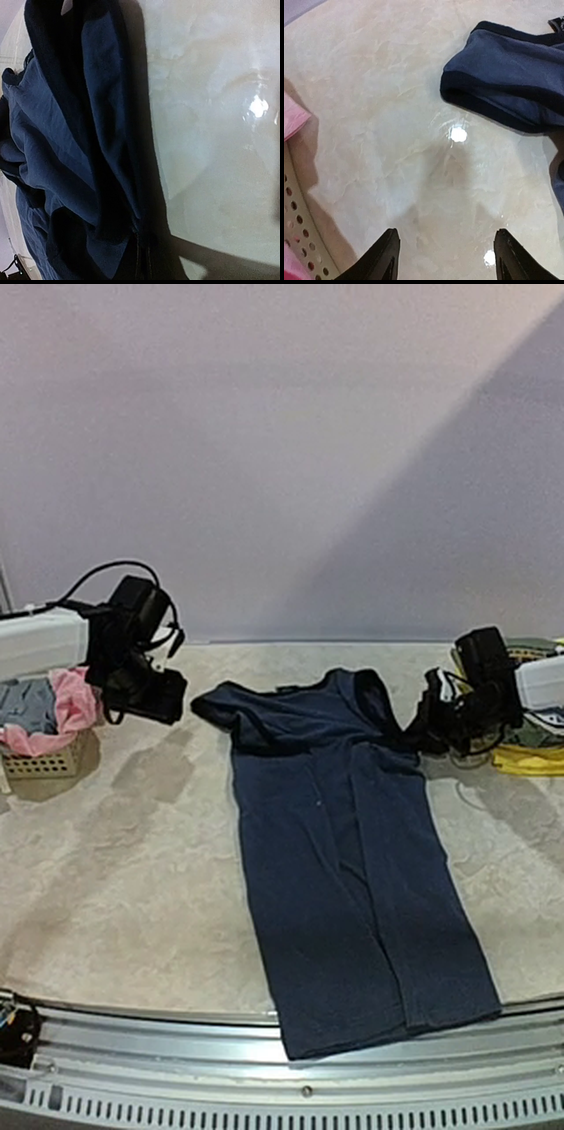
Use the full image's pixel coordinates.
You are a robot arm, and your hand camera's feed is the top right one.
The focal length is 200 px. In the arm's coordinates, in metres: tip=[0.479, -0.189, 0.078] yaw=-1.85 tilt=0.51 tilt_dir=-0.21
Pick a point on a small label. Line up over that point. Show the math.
Small label: at (562, 24)
Where the gripper would land: (450, 203)
Offset right in the image ≈ 0.127 m
Offset up in the image ≈ 0.184 m
Image right, in the arm's axes = (cos(yaw), sin(yaw)) = (cos(-1.85), sin(-1.85)) = (-0.276, -0.961)
Image up, in the arm's axes = (-sin(yaw), cos(yaw)) = (0.961, -0.276)
Move = offset right · image right + offset up · image up = 0.127 · (-0.276, -0.961) + 0.184 · (0.961, -0.276) = (0.142, -0.173) m
New position = tip + move = (0.479, -0.189) + (0.142, -0.173) = (0.621, -0.362) m
Distance to move = √(0.142² + (-0.173)²) = 0.224 m
Lined up before moving (within 0.02 m)? 0.224 ≥ 0.02, so no
